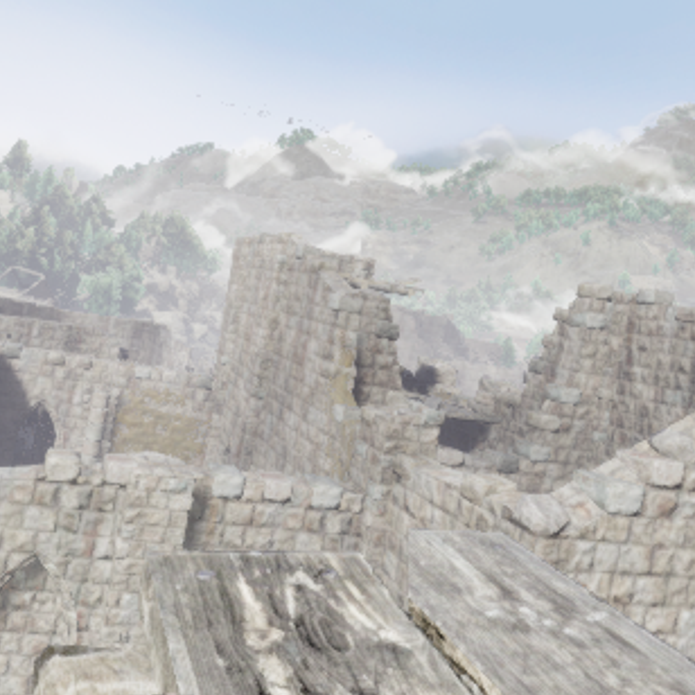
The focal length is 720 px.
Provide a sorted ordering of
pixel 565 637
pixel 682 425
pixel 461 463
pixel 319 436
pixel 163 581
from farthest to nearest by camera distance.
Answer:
pixel 461 463 > pixel 319 436 > pixel 682 425 > pixel 565 637 > pixel 163 581

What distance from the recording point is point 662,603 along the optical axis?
13.6 metres

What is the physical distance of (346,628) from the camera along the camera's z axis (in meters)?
1.67

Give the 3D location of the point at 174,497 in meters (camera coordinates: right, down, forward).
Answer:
(-3.57, 2.97, 14.69)

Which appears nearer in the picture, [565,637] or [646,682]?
[646,682]

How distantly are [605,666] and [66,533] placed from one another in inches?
560

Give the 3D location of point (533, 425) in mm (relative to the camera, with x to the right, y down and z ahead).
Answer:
(5459, 2220, 24227)

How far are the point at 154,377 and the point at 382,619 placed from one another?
28.1 meters

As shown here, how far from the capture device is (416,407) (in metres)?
17.6

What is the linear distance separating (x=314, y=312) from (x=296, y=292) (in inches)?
74.8

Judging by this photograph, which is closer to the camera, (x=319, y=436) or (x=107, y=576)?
(x=107, y=576)

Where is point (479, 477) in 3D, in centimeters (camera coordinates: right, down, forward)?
(218, 221, 1394)

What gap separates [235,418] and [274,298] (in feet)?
18.6

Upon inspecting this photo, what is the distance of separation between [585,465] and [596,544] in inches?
483

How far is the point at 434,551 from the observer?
7.19 ft

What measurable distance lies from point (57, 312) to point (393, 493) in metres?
29.3

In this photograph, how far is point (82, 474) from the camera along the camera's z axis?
14224 millimetres

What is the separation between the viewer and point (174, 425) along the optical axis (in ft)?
95.9

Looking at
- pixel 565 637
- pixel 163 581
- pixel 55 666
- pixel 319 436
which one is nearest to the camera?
pixel 163 581

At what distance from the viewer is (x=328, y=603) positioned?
1.74 m

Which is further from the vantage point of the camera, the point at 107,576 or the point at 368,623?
the point at 107,576

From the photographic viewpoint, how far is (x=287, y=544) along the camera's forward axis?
639 inches

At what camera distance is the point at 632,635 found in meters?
1.95
